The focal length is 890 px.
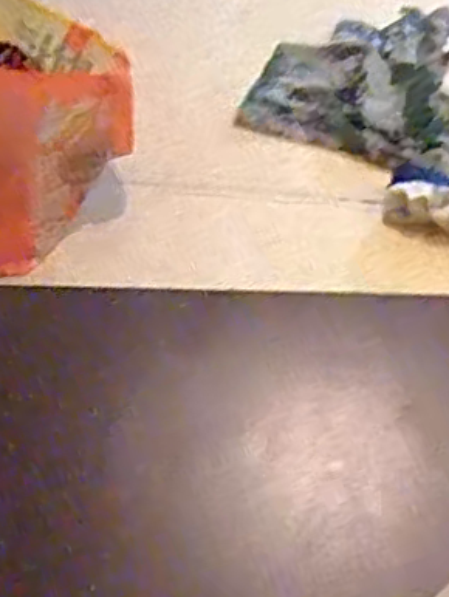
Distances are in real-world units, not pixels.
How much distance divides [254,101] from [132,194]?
0.785 ft

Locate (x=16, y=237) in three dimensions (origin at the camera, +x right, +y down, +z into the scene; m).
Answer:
(-0.263, -0.077, 1.113)

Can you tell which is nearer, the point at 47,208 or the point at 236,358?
the point at 236,358

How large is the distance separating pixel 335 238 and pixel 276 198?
102 mm

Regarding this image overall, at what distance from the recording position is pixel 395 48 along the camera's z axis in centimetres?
128.3

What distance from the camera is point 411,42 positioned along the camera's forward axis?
1.281 m

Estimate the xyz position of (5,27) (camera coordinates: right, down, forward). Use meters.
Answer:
(-0.281, -0.349, 1.118)

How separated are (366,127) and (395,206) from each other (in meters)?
0.148

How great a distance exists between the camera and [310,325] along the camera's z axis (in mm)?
540

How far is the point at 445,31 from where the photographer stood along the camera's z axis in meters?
1.287

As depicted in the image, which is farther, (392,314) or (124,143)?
(124,143)

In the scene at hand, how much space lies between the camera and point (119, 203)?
1.172m

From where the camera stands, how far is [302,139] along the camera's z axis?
1.247m

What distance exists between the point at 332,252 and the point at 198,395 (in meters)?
0.622

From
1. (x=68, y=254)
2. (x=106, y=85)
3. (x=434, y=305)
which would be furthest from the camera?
(x=68, y=254)

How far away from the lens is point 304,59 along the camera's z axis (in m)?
1.315

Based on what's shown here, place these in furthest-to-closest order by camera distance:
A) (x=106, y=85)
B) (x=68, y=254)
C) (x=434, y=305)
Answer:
(x=68, y=254) > (x=106, y=85) > (x=434, y=305)

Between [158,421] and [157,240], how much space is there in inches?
25.33

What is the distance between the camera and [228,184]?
1.212 metres

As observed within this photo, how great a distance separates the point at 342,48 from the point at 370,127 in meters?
0.153

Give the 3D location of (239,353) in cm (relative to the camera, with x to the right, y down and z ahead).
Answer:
(0.9, 3.3, 54.1)

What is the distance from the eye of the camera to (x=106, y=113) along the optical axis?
1.049 meters
